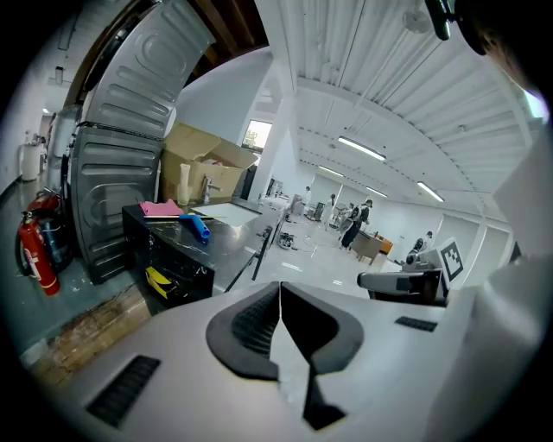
**Question:** Which sits further from the lens, the spot at pixel x=301, y=121 or the pink cloth @ x=159, y=209? Reply in plain English.
**Answer:** Between the pink cloth @ x=159, y=209 and the spot at pixel x=301, y=121, the one lying at greater depth is the spot at pixel x=301, y=121.

**Question:** How far off is the spot at pixel x=171, y=169 from whoever took this picture? Roughly is fine. Reply in plain English.
**Answer:** From the viewpoint of this photo, the spot at pixel x=171, y=169 is 66 centimeters away.

**Question:** How far away from the viewer does the squeegee @ x=200, y=227 sit? Roughly is fine. Reply in plain English.
**Answer:** From where the picture was taken, the squeegee @ x=200, y=227 is about 38 centimeters away.

